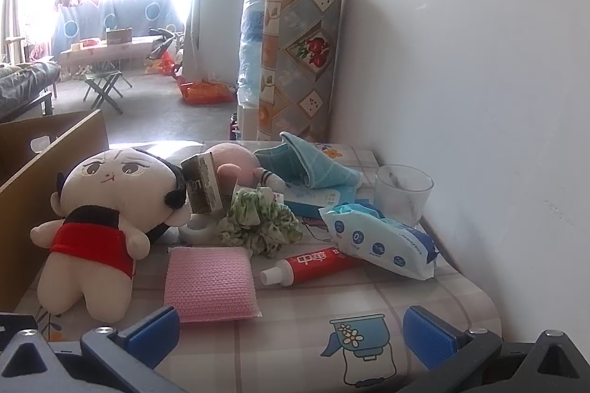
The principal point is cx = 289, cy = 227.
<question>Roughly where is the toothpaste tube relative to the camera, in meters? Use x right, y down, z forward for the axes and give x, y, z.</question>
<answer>[0.018, 0.038, 0.352]</answer>
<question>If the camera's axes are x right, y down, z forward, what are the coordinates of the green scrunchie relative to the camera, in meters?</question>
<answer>[-0.037, -0.001, 0.382]</answer>
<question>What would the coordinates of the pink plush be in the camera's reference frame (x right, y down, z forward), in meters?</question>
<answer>[-0.079, -0.083, 0.436]</answer>
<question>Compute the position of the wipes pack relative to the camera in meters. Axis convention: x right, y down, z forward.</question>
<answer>[0.086, 0.010, 0.354]</answer>
